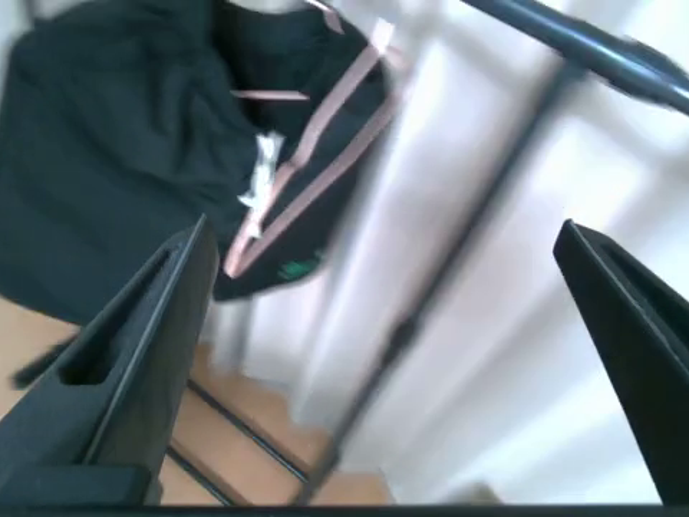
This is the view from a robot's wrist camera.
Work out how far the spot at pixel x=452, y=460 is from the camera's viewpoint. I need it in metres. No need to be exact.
1.06 metres
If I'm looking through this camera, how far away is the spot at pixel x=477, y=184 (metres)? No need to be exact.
0.61 metres
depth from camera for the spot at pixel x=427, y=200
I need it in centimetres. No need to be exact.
68 centimetres
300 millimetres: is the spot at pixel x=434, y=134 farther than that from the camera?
Yes
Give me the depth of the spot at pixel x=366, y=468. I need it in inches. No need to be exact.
52 inches
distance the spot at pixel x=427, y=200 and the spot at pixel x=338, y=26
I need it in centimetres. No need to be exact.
26 centimetres
